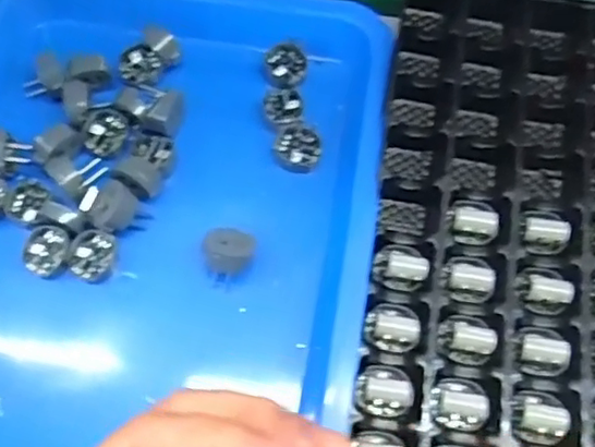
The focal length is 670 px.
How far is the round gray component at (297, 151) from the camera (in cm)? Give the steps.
Edge pixels: (272, 148), (322, 148)
Real size ~ 3.0 cm
Size in the image = 322 - 272 = 50 px
Depth = focal length * real size / size in the image = 670 * 3.0 / 50 = 40.2 cm
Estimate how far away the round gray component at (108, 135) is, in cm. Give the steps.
Edge pixels: (106, 107), (106, 158)
Real size ~ 3.1 cm
Size in the image = 158 - 107 = 51 px
Depth = focal length * real size / size in the image = 670 * 3.1 / 51 = 40.7 cm
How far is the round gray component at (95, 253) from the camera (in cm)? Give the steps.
Edge pixels: (92, 229), (92, 283)
Real size ~ 3.1 cm
Size in the image = 283 - 229 = 54 px
Depth = focal length * real size / size in the image = 670 * 3.1 / 54 = 38.5 cm
